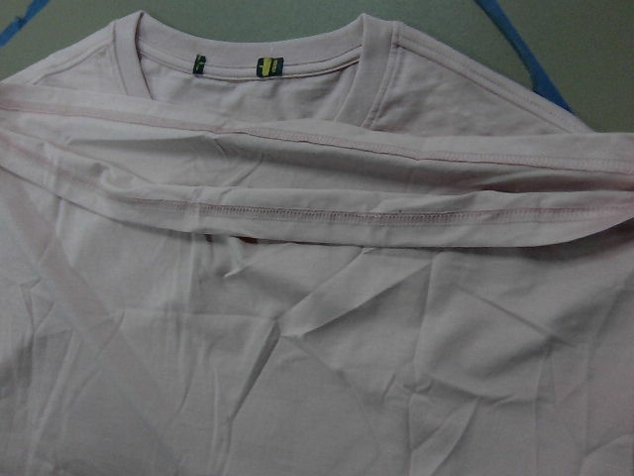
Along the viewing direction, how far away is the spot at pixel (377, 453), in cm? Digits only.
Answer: 27.2
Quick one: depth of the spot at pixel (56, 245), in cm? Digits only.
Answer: 33.6
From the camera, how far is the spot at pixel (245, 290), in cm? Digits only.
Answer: 30.0
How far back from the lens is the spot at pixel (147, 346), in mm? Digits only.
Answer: 320
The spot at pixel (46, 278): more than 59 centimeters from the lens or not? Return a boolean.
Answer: false
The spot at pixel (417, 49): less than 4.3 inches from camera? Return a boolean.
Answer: false
